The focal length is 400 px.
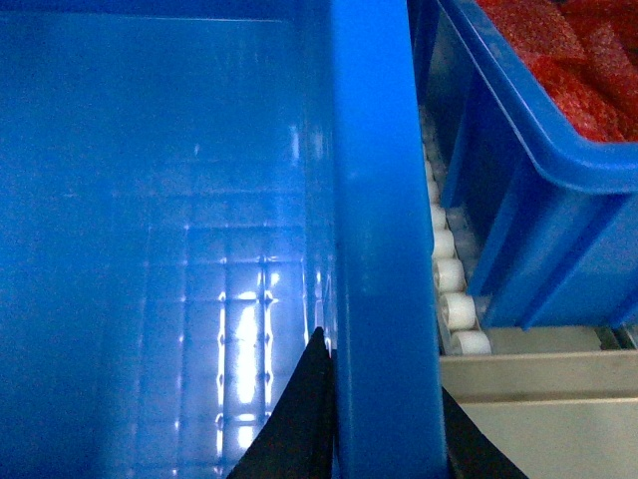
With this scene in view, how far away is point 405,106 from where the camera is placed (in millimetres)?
73

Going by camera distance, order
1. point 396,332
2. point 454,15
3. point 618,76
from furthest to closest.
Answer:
point 618,76 > point 454,15 > point 396,332

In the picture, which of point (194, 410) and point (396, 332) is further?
point (194, 410)

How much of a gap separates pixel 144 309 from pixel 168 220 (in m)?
0.052

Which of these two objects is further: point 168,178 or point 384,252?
point 168,178

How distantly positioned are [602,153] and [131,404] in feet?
0.846

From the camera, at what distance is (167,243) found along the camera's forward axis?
0.741 feet

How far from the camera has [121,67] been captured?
0.835 ft

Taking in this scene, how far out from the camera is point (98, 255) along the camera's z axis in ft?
0.730

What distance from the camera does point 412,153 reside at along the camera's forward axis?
71 mm

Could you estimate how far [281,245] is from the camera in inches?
9.19

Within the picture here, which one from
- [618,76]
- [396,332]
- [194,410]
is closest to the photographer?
[396,332]

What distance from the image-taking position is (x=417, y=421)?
0.208ft

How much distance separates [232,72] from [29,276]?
168 mm

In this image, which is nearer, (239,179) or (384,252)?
(384,252)

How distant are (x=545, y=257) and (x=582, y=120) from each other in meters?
0.175

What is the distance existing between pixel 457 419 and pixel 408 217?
0.036 metres

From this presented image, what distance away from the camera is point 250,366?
0.211 m

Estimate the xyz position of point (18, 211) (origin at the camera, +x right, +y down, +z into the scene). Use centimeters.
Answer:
(-18.2, -2.2, 23.4)

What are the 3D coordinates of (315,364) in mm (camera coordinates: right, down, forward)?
(-2, 24, 80)

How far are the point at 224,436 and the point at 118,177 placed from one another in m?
0.161

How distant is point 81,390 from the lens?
0.666 ft

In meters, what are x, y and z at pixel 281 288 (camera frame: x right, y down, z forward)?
(-0.025, 0.023, 0.225)
